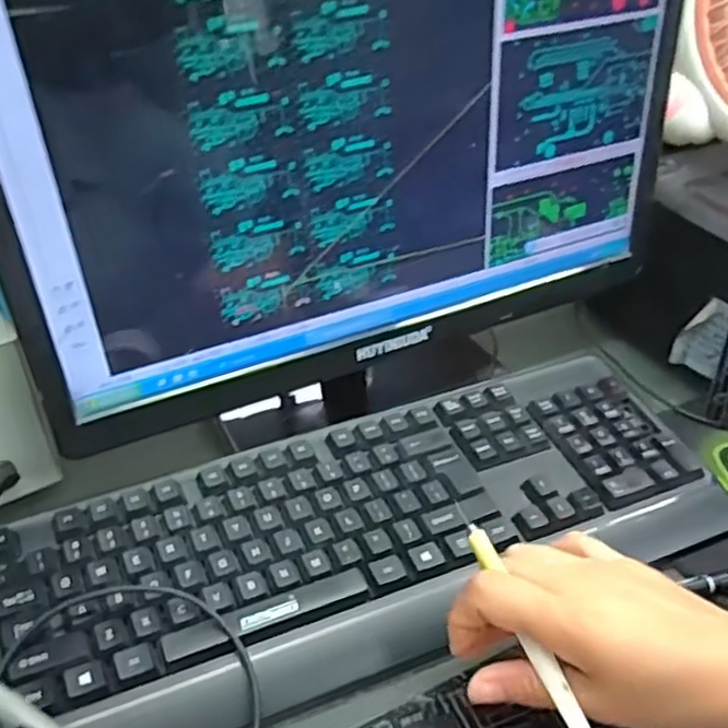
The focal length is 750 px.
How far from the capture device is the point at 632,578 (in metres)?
0.33

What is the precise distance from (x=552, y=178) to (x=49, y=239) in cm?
32.0

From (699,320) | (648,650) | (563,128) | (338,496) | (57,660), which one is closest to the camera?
(648,650)

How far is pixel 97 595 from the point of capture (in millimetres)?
378

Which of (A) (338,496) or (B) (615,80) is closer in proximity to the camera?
(A) (338,496)

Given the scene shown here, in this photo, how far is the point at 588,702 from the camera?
0.31 metres

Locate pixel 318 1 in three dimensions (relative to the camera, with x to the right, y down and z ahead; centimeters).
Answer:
(-2.4, -17.6, 40.2)

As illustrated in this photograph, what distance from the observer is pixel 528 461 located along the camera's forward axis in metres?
0.48

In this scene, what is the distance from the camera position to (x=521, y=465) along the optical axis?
1.557 feet

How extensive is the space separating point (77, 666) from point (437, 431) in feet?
0.83

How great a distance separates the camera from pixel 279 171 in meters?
0.43

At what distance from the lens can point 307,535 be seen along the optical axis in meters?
0.42

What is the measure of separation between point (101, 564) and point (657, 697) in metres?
0.28

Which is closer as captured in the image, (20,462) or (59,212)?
(59,212)

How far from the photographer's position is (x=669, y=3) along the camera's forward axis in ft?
1.67

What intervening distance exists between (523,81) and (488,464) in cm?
23.0

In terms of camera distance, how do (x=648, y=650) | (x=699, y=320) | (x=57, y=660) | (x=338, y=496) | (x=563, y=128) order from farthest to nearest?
(x=699, y=320), (x=563, y=128), (x=338, y=496), (x=57, y=660), (x=648, y=650)

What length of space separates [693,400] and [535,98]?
250mm

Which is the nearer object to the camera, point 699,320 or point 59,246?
point 59,246

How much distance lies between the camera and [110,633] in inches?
14.28

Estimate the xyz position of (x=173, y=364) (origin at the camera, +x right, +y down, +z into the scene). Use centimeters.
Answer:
(-11.2, 0.3, 43.7)

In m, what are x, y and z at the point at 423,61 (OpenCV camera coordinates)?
(0.031, -0.163, 0.445)

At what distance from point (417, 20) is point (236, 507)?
284 mm
